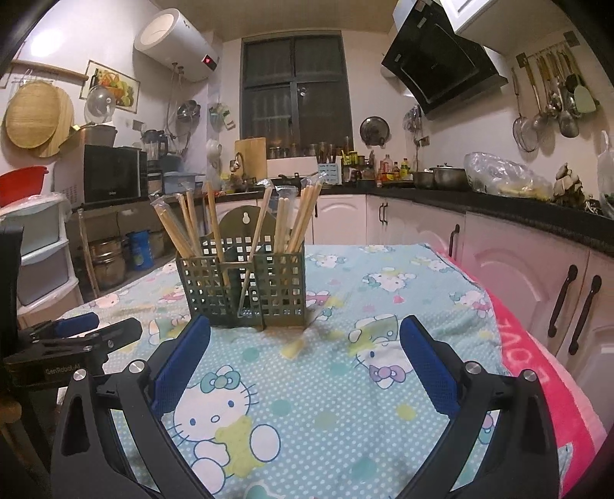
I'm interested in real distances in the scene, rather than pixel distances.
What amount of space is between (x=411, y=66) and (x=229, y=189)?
189.9 cm

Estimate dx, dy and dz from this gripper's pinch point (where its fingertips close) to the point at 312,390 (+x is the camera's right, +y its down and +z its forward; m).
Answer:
(0.006, 0.096, 0.070)

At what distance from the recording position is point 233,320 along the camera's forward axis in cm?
31.4

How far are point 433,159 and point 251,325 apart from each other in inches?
72.11

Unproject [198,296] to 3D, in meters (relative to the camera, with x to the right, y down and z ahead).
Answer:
(-0.150, 0.062, 0.306)

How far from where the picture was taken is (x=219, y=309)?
1.019ft

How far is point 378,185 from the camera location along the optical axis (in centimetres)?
198.9

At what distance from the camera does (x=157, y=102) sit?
136.1cm

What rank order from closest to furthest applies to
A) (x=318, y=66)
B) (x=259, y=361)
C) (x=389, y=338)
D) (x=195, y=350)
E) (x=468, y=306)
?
(x=195, y=350) < (x=259, y=361) < (x=389, y=338) < (x=468, y=306) < (x=318, y=66)

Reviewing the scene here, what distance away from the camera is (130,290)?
0.429 metres

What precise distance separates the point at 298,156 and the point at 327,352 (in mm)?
2222

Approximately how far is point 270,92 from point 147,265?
2169 millimetres

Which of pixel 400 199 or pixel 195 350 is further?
pixel 400 199

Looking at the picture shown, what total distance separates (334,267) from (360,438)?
41.6 cm

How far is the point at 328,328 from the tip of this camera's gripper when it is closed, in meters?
0.177

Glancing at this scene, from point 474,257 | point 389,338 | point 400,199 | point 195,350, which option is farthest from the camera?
point 400,199

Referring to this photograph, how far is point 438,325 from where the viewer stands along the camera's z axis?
0.886 ft

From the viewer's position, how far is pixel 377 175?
2010mm

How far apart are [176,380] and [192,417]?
14.4 centimetres

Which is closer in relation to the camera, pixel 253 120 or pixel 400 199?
pixel 400 199

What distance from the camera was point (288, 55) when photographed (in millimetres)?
1976

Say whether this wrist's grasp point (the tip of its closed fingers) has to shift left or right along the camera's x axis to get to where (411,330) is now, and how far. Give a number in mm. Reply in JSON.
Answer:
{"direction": "right", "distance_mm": 48}

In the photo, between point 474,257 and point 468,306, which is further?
point 474,257

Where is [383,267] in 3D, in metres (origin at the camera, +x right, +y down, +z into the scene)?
(0.179, 0.033, 0.517)

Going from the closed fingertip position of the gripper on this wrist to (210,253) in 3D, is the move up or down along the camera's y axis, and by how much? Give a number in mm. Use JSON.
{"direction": "up", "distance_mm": 35}

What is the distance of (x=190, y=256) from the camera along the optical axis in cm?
29.5

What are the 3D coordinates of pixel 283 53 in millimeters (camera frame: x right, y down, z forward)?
(-246, -2277, 1967)
